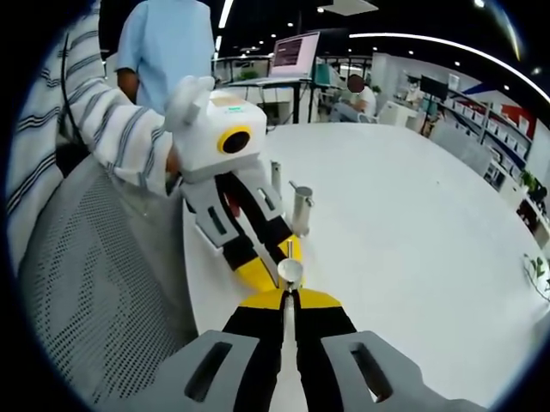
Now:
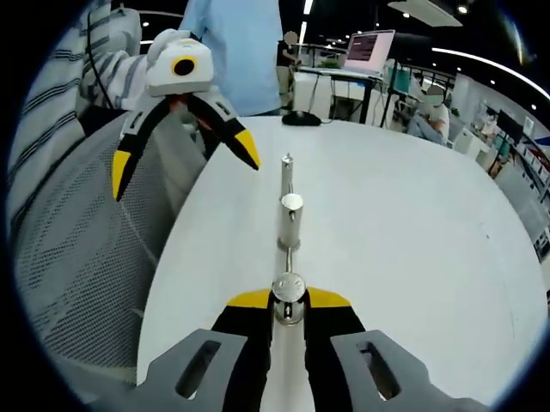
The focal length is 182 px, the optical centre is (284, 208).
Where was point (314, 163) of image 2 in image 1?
[281, 166]
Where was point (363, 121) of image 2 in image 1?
[296, 121]
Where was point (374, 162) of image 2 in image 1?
[326, 153]
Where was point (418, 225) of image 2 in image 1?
[381, 190]
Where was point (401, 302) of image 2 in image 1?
[397, 243]
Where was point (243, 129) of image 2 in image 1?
moved
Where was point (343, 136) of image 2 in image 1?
[291, 138]
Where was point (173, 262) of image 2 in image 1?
[204, 287]
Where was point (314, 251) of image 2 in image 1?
[320, 231]
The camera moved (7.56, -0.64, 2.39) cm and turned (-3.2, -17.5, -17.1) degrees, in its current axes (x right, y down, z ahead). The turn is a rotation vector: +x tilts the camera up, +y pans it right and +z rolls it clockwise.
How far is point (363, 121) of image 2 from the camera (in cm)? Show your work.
Match in image 1: (296, 121)
Lens distortion: too large to triangulate
Depth ~ 79.5 cm
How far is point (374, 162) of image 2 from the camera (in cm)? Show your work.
Match in image 1: (326, 153)
Lens distortion: too large to triangulate
Depth ~ 34.2 cm
